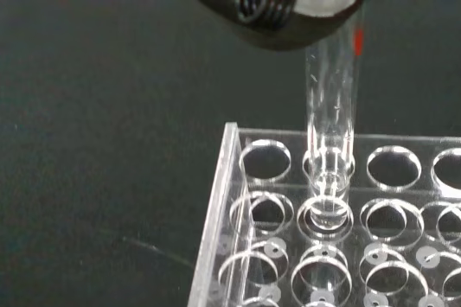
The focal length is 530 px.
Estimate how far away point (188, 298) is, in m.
0.25
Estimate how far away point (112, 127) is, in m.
0.31
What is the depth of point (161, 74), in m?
0.34
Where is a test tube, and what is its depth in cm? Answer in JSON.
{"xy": [332, 58], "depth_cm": 15.1}
